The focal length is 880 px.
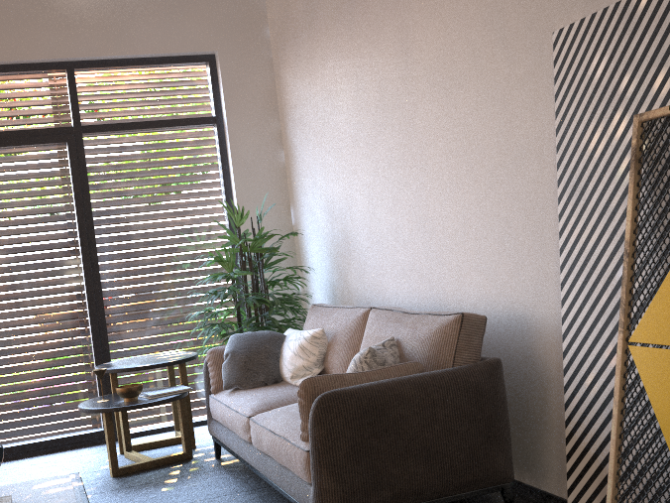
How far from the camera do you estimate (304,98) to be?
6443 mm

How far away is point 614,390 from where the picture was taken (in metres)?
3.24

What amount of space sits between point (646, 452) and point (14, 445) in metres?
4.81

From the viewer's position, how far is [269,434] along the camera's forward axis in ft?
13.8

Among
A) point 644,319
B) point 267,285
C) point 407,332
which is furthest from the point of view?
point 267,285

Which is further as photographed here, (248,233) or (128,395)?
(248,233)

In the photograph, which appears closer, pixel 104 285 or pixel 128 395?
pixel 128 395

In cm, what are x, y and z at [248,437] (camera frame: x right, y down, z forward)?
(-46, 99, 464)

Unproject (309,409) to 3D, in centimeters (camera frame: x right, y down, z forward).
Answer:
(-11, 67, 372)

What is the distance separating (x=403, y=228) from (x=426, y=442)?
169 centimetres

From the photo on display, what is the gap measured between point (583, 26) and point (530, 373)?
5.06 feet

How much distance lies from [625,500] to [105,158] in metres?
4.82

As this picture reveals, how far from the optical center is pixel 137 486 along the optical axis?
16.9ft

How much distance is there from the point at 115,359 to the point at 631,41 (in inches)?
188

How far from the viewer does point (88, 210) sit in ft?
21.7

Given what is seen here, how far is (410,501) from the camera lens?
370 cm

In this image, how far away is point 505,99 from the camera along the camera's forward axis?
3.95 metres

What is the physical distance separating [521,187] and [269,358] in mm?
2044

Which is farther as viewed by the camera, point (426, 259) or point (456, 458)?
point (426, 259)

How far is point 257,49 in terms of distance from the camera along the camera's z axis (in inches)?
276

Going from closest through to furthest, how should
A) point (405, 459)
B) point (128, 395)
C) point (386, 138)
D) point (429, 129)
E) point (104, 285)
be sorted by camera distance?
point (405, 459)
point (429, 129)
point (386, 138)
point (128, 395)
point (104, 285)

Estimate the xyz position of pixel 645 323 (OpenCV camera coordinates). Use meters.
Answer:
(1.02, 0.24, 2.92)

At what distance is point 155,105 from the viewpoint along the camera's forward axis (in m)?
6.89
